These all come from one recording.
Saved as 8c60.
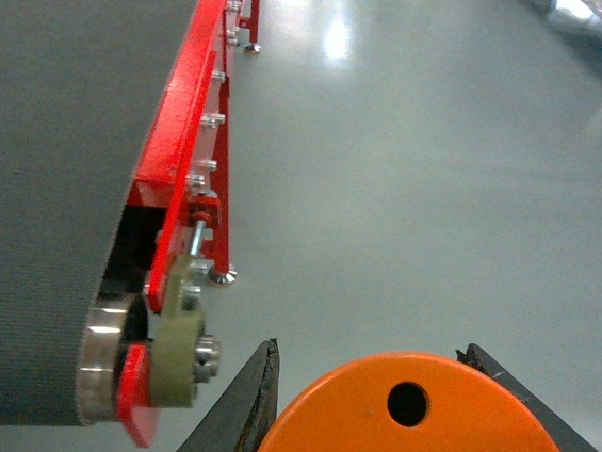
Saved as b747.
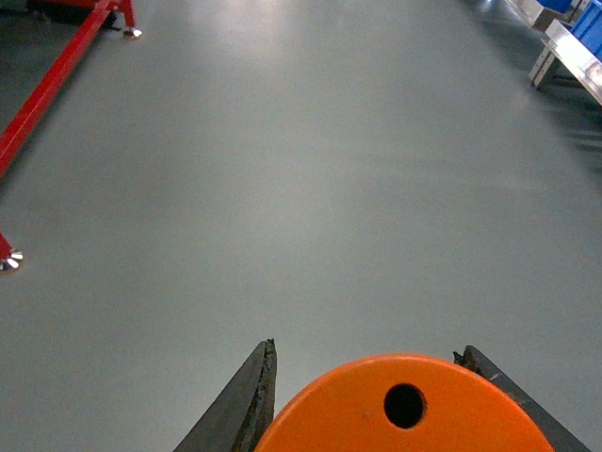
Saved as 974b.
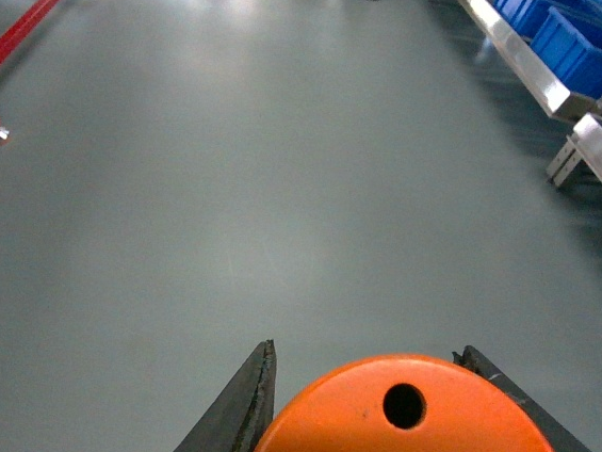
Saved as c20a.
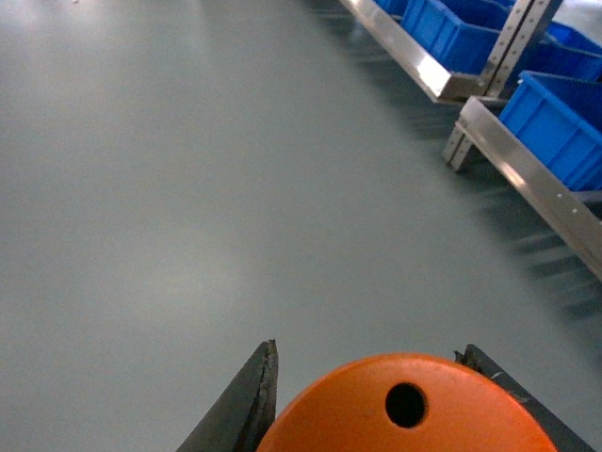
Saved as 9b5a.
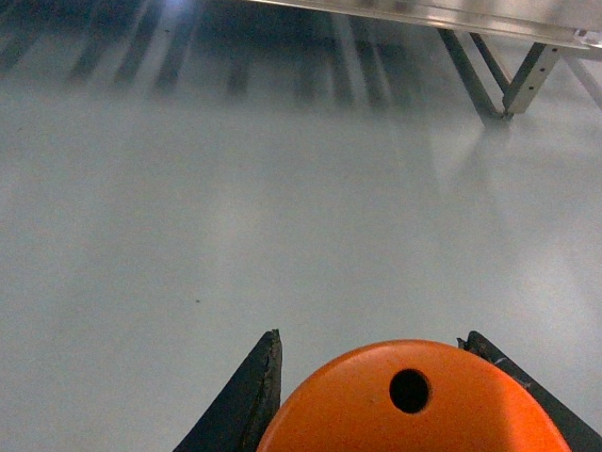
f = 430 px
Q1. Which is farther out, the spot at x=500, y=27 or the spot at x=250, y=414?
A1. the spot at x=500, y=27

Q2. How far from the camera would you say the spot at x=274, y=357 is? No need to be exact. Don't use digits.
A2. nine centimetres

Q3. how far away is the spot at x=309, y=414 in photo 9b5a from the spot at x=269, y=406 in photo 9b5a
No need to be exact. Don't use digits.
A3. two centimetres

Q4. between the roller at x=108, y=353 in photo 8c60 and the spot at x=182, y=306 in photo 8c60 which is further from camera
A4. the spot at x=182, y=306 in photo 8c60

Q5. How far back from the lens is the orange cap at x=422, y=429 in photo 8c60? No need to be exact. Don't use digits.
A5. six centimetres

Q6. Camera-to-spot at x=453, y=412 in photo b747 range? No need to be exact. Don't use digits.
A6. six centimetres

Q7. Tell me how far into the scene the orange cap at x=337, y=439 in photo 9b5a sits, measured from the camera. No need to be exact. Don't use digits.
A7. six centimetres

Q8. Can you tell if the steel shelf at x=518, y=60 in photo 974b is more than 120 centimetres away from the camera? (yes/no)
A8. yes

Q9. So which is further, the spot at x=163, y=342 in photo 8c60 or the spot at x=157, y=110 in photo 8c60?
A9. the spot at x=157, y=110 in photo 8c60

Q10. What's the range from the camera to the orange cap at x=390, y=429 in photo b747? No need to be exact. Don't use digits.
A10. six centimetres

